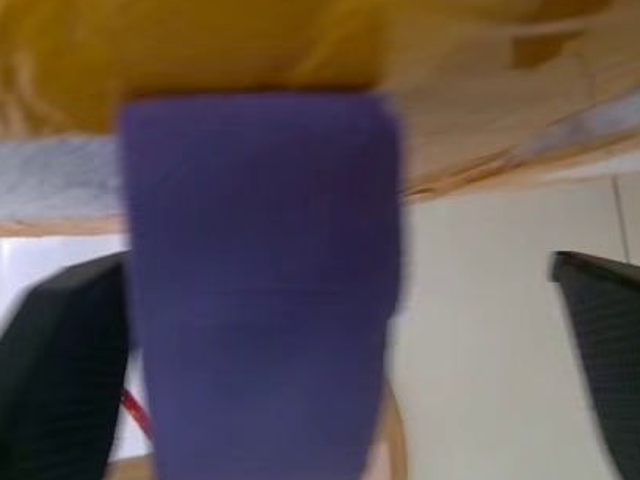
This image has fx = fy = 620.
point (101, 407) depth from viewpoint = 8.0 centimetres
nearest pick (point (631, 50), point (637, 110)) = Point (631, 50)
range to point (567, 80) = 7.6 centimetres
point (228, 416) camera range = 7.6 centimetres
